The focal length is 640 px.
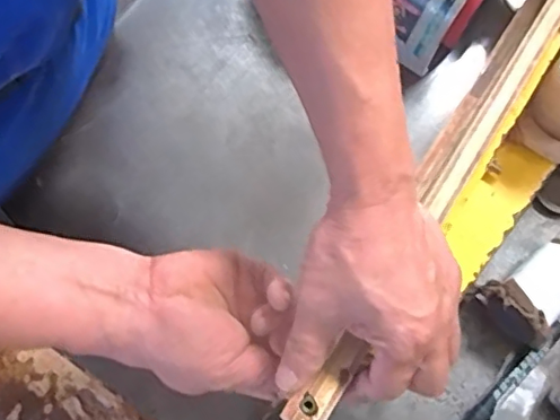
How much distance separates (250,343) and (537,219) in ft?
0.988

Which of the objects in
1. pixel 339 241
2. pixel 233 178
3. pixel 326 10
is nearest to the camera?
pixel 326 10

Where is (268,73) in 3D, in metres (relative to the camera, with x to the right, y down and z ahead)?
(-0.010, -0.132, 0.602)

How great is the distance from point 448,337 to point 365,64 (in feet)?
0.559

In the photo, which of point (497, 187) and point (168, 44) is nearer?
point (497, 187)

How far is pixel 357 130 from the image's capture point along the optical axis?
334mm

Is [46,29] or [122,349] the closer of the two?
[46,29]

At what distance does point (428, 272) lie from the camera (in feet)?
1.198

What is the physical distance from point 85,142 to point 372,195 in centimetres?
32.8

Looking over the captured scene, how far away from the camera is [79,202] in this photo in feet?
1.860

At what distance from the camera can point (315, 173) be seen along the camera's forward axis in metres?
0.573

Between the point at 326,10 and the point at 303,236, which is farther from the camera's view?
the point at 303,236

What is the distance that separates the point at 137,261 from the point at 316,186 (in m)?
0.207

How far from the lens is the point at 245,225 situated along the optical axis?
1.847 feet

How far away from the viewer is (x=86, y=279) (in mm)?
386

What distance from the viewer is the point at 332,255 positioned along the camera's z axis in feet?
1.177

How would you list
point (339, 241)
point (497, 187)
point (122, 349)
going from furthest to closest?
point (497, 187) > point (122, 349) > point (339, 241)

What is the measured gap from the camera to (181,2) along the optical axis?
62.4cm

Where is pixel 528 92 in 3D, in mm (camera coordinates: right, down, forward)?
(194, -92, 474)

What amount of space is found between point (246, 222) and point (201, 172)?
0.061 meters

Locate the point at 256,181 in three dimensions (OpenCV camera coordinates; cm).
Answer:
(-1.9, -2.8, 57.2)

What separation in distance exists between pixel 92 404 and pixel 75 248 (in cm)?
18.3

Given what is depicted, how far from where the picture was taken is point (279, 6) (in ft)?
1.049
